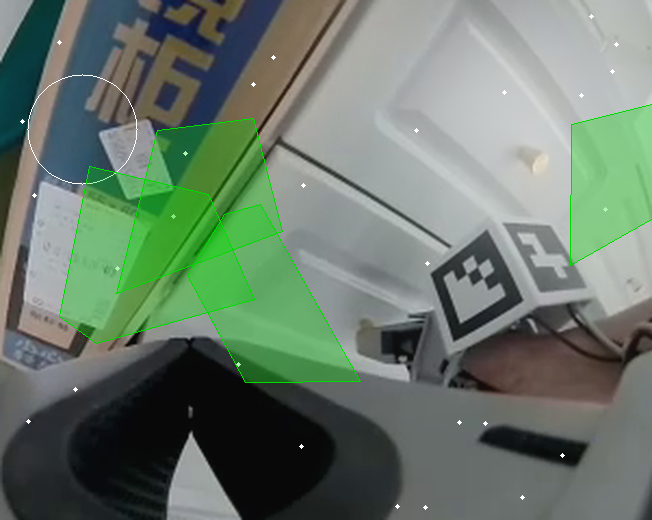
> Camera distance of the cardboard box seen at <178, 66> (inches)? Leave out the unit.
6.4
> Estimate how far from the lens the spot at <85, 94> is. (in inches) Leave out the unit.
6.0
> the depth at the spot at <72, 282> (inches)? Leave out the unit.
10.4
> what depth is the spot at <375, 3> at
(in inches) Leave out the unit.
7.3
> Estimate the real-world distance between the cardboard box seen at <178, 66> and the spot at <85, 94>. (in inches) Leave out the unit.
2.7
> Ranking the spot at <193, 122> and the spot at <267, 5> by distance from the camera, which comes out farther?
spot at <193, 122>
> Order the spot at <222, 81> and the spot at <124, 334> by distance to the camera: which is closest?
spot at <222, 81>
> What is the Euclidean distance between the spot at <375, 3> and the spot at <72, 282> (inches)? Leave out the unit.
14.1
